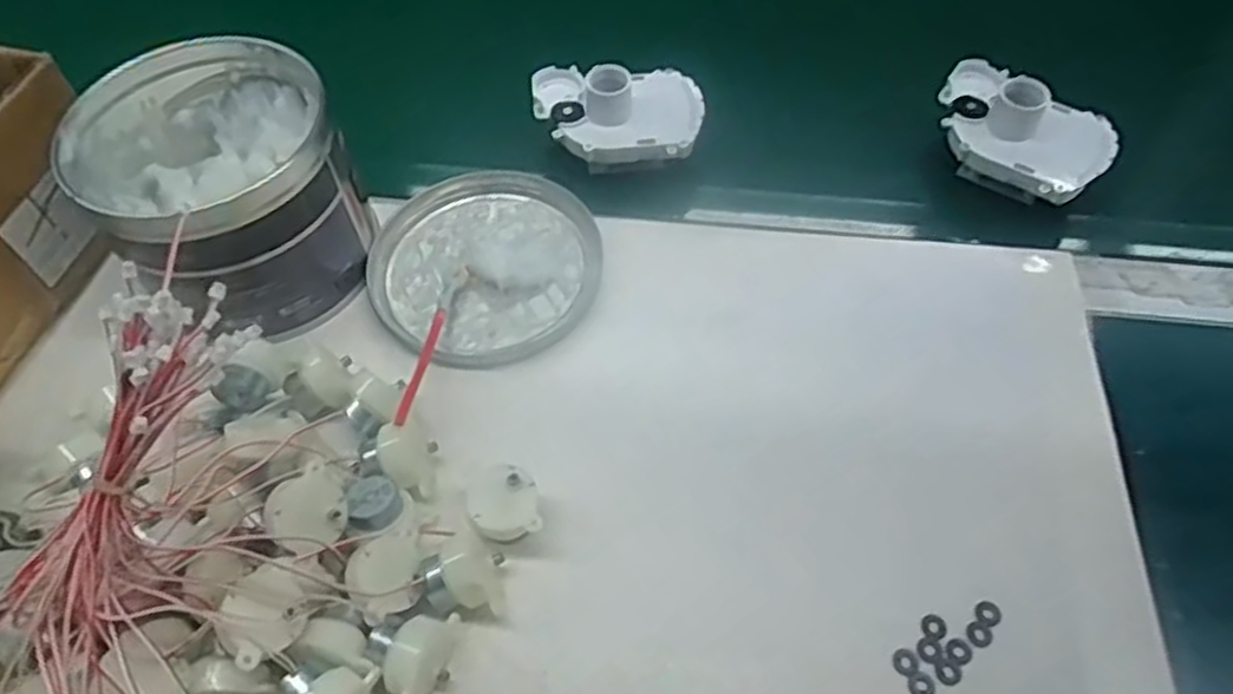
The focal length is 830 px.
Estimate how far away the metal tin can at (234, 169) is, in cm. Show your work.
Opposite edges: (58, 186), (361, 188)
True span ≈ 16.3 cm
Span in the image = √((361 - 58)² + (188 - 186)²) = 303 px
Depth = focal length · true span / span in the image = 830 · 16.3 / 303 = 44.7 cm
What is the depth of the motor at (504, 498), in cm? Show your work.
Opposite edges: (503, 464), (503, 543)
True span ≈ 3.6 cm
Span in the image = 543 - 464 = 79 px
Depth = focal length · true span / span in the image = 830 · 3.6 / 79 = 37.8 cm
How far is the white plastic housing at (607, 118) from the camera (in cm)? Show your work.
Opposite edges: (533, 114), (705, 107)
True span ≈ 10.8 cm
Span in the image = √((705 - 533)² + (114 - 107)²) = 172 px
Depth = focal length · true span / span in the image = 830 · 10.8 / 172 = 52.1 cm
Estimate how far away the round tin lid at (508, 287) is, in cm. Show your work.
Opposite edges: (367, 269), (602, 269)
True span ≈ 13.7 cm
Span in the image = 602 - 367 = 235 px
Depth = focal length · true span / span in the image = 830 · 13.7 / 235 = 48.4 cm
